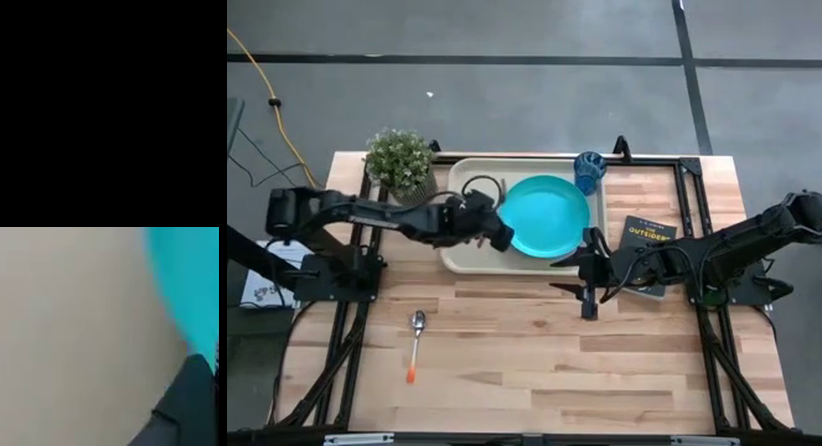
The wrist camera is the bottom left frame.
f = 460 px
**Question:** Depth estimate for the spot at pixel x=0, y=234, please. Measure in cm. Reply in plain English.
**Answer:** The distance between the camera and the spot at pixel x=0, y=234 comes out to 24 centimetres.

**Question:** Distance from camera to the spot at pixel x=9, y=405: does it exceed 9.4 centimetres? Reply YES or NO.
**Answer:** YES

**Question:** i need the depth for the spot at pixel x=79, y=435
Measure in cm. Reply in plain English.
**Answer:** The camera is separated from the spot at pixel x=79, y=435 by 21 centimetres.

**Question:** How far away from the viewer does the spot at pixel x=59, y=386 sit? Measure in cm. Reply in plain English.
**Answer:** The distance between the camera and the spot at pixel x=59, y=386 comes out to 21 centimetres.

**Question:** what is distance between the spot at pixel x=21, y=303 and the spot at pixel x=59, y=386
Measure in cm. Reply in plain English.
**Answer:** The spot at pixel x=21, y=303 and the spot at pixel x=59, y=386 sit about 5 centimetres from each other.

**Question:** Estimate the camera's range to the spot at pixel x=107, y=341. Measure in cm. Reply in plain English.
**Answer:** The spot at pixel x=107, y=341 lies at roughly 22 centimetres from the camera.

